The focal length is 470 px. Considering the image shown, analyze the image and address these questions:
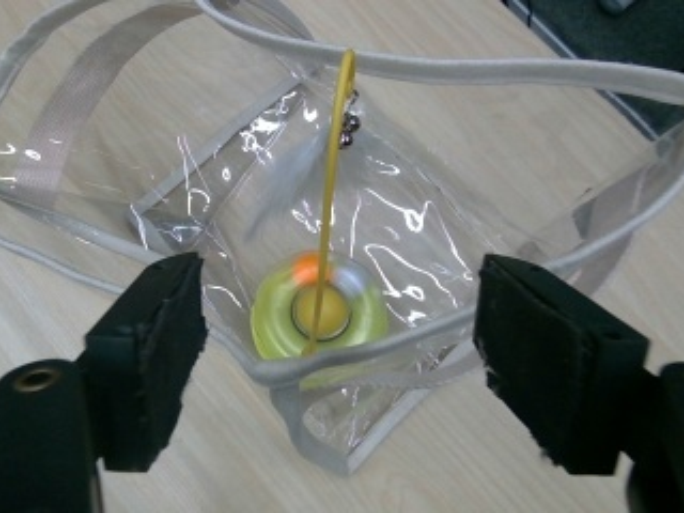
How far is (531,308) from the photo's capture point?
0.09 meters

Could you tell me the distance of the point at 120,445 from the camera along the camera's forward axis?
0.07m

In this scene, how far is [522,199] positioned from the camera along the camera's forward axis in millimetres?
385

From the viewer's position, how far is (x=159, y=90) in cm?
35.9

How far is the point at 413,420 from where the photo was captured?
33.7 cm

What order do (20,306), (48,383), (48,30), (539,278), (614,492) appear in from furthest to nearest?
(614,492) > (20,306) > (48,30) > (539,278) > (48,383)

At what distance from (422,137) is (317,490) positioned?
0.28m

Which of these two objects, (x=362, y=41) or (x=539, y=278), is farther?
(x=362, y=41)

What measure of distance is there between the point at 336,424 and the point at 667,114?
1258 millimetres

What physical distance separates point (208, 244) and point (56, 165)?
113 mm

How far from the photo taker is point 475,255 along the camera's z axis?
36.7cm

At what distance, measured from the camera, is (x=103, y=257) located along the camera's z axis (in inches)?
13.00

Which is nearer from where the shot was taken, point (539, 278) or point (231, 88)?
point (539, 278)

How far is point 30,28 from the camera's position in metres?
0.22

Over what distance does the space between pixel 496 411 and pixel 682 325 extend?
0.537 feet

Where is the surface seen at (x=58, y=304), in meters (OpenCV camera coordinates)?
(-0.205, 0.035, 0.318)

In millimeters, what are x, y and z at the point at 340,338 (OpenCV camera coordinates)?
(-1, 52, 298)
